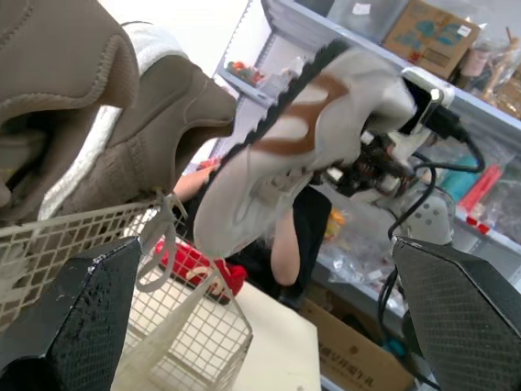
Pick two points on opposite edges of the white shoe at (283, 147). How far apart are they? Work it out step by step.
Actual span ≈ 15.5 cm
Opposite edges: (195, 216), (390, 65)
Span in the image = √((390 - 195)² + (216 - 65)²) = 247 px
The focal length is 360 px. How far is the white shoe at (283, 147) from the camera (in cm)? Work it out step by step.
Depth = focal length × actual span / span in the image = 360 × 15.5 / 247 = 22.6 cm
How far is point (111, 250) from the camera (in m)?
0.081
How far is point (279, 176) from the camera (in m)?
0.227
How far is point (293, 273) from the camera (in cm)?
114.8
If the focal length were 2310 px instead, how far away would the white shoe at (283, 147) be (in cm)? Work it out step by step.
Depth = focal length × actual span / span in the image = 2310 × 15.5 / 247 = 145.0 cm
